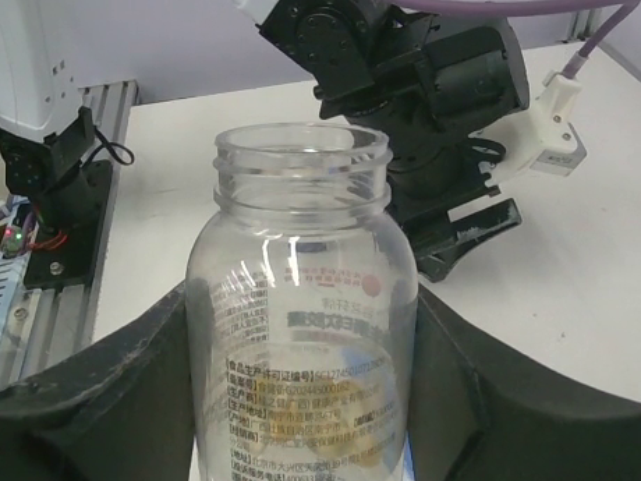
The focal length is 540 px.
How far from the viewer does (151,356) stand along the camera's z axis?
0.092 m

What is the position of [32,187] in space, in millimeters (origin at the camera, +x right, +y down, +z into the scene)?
(-289, -53, 533)

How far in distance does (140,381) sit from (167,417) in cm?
2.0

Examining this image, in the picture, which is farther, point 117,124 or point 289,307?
point 117,124

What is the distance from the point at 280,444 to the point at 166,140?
26.07 inches

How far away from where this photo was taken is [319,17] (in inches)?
12.48

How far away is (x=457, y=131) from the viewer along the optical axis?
360 millimetres

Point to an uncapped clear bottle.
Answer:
(304,360)

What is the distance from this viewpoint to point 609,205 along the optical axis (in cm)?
57.5

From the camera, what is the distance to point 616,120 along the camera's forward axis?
681 millimetres

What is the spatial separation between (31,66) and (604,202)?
57.0cm

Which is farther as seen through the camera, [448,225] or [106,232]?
[106,232]

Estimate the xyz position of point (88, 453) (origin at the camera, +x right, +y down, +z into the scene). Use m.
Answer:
(-0.028, 0.026, 0.065)

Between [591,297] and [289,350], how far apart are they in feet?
1.520

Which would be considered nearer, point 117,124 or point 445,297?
point 445,297

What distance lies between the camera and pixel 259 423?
108 millimetres

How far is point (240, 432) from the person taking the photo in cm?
11.0

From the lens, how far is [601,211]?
570mm
